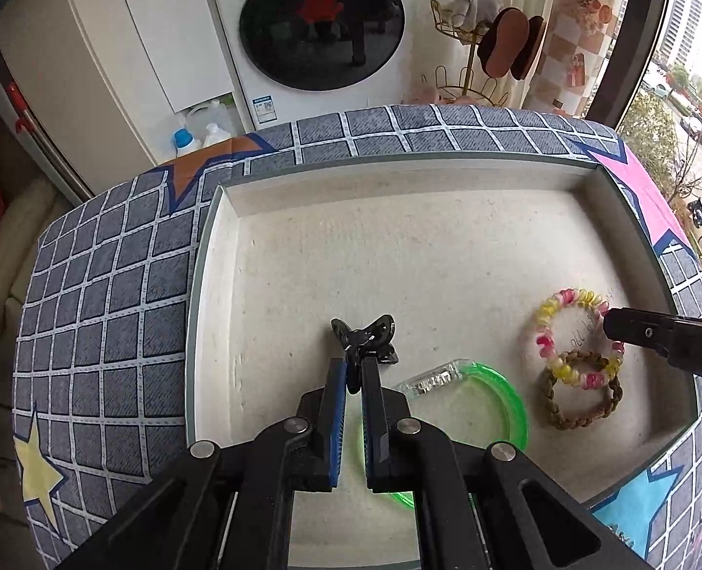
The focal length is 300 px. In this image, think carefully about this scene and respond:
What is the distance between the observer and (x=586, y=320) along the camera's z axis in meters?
0.144

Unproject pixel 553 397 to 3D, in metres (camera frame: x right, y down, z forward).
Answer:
(0.105, 0.058, 0.123)

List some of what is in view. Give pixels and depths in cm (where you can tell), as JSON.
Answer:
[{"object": "gold rack", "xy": [469, 53], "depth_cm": 72.3}, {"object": "small black hair clip", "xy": [365, 339], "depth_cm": 13.6}, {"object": "washing machine", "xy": [322, 19]}, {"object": "grey checked cloth", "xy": [107, 297], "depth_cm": 18.1}, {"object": "green bangle", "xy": [503, 400]}, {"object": "beige tray", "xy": [401, 248], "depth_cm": 17.6}]

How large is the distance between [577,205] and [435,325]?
165mm

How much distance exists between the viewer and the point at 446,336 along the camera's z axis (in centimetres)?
15.0

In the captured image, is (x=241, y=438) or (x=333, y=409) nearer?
(x=333, y=409)

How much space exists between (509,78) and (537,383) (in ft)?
3.633

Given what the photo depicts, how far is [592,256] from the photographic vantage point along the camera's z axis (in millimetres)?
165

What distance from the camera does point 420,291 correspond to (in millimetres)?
163

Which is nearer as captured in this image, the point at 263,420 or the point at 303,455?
the point at 303,455

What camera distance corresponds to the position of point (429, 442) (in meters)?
0.068

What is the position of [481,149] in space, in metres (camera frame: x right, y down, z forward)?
(0.109, -0.114, 0.218)

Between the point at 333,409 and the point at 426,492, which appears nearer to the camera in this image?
the point at 426,492

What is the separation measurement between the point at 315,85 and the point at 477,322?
3.193ft

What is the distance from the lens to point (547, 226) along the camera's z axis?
0.177 meters

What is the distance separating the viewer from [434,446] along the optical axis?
0.067 meters

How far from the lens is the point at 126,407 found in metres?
0.143

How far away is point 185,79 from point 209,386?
1.044 metres
